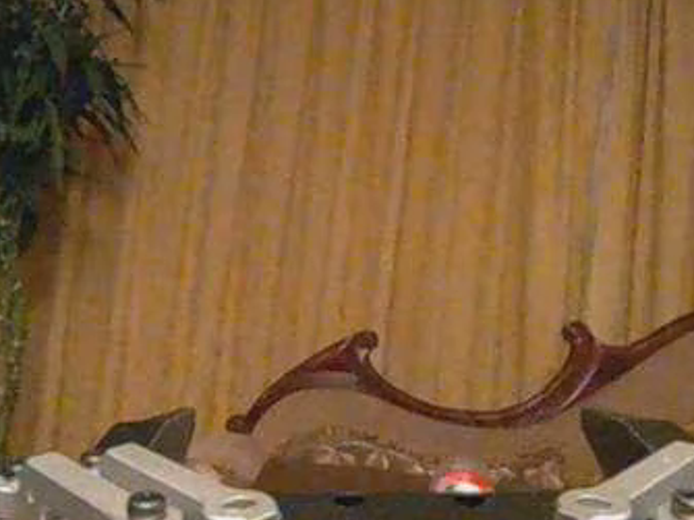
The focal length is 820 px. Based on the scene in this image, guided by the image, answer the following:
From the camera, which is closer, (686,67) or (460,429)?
(460,429)

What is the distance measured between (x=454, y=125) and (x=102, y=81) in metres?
1.15

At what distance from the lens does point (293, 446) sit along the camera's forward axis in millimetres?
1856

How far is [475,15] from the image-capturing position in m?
2.68

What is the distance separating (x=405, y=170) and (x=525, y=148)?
0.40 metres

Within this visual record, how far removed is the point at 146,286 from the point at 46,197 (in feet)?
1.39

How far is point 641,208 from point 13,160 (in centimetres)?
189.6

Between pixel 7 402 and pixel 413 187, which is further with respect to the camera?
pixel 413 187

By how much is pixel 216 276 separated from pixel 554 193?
44.83 inches

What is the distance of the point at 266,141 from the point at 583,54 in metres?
1.09

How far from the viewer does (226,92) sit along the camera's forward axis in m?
2.69

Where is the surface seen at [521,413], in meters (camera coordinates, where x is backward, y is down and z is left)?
(-2.135, 0.399, -0.454)

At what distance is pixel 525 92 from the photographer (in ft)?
8.76

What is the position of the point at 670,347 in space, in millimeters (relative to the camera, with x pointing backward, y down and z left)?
(-2132, 227, -846)

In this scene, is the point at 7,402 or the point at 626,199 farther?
the point at 626,199

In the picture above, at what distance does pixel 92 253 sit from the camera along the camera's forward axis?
8.795 ft

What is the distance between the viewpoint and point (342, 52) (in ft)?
8.81

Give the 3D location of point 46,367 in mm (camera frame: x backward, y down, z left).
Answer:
(-2669, 351, 982)

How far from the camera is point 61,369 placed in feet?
8.77

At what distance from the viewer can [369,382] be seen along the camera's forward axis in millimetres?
2141

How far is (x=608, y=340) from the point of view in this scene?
8.520 ft
